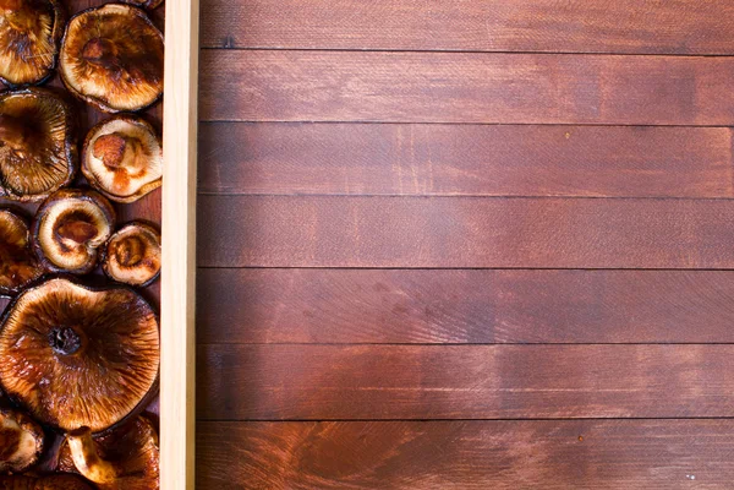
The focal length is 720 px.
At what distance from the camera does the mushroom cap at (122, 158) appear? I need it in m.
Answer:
Somewhere near 0.345 metres.
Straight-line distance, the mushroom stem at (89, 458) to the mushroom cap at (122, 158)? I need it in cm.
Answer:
About 14.4 centimetres.
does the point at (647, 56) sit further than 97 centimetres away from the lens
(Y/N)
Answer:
N.
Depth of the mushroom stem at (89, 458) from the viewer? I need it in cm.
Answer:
Maybe 34.3 centimetres.
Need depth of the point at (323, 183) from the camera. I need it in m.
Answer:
It's roughly 0.385 metres from the lens.
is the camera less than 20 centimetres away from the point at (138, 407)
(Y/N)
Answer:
N.
